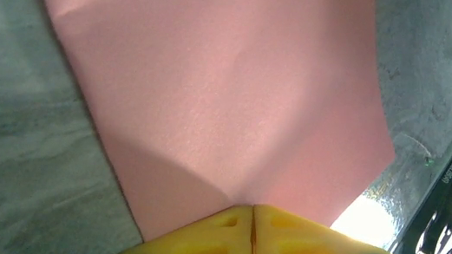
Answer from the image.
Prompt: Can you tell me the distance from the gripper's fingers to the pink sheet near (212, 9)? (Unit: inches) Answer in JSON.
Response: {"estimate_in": 2.3}

